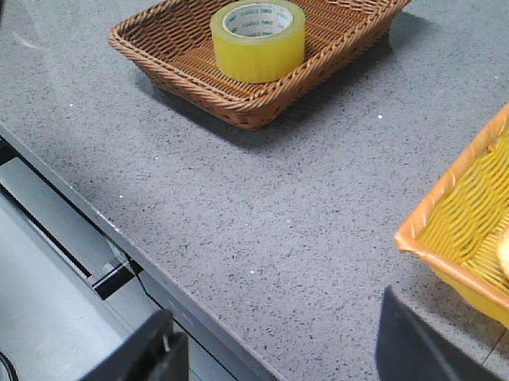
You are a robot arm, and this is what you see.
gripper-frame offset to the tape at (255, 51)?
left by 0.9 in, up by 2.4 in and forward by 17.4 in
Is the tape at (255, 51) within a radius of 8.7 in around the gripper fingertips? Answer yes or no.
no
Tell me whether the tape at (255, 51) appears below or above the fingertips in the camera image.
above
